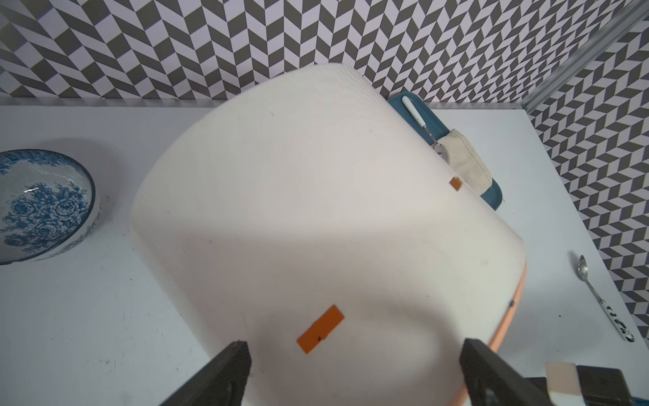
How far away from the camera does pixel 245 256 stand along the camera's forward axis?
106mm

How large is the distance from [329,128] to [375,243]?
69 millimetres

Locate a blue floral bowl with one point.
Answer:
[39, 207]

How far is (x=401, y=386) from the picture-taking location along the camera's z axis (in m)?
0.091

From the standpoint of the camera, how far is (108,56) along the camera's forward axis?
1.015 ft

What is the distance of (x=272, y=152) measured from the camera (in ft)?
0.400

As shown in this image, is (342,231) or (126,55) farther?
(126,55)

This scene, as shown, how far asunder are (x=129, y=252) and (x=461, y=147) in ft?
1.933

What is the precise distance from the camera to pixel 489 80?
53.7 cm

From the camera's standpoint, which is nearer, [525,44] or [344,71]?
[344,71]

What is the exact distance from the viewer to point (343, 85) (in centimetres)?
15.4

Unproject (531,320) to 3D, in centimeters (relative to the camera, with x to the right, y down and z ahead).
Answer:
(34.1, 17.6, 40.9)

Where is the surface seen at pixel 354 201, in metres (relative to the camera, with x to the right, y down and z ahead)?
(0.007, -0.007, 0.120)

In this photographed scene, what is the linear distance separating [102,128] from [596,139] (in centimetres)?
98.6

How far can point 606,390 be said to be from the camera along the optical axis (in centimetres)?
15.8

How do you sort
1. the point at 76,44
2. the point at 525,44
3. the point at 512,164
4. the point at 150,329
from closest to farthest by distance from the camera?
the point at 150,329, the point at 76,44, the point at 525,44, the point at 512,164

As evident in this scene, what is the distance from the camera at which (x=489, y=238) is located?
0.134 m

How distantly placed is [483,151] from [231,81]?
0.544 meters
